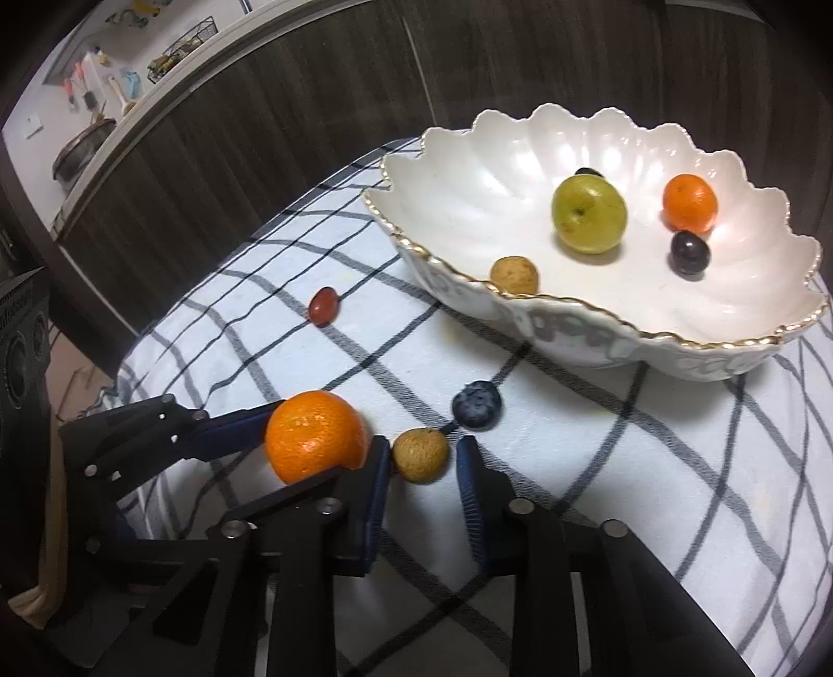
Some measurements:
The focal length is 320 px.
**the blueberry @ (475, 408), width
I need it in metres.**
0.021m

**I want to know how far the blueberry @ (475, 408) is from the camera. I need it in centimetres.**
Roughly 12.9cm from the viewpoint.

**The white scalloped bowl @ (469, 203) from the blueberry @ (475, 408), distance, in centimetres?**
Around 16.6cm, point to point.

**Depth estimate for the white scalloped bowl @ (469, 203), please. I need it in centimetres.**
Around 22.1cm.

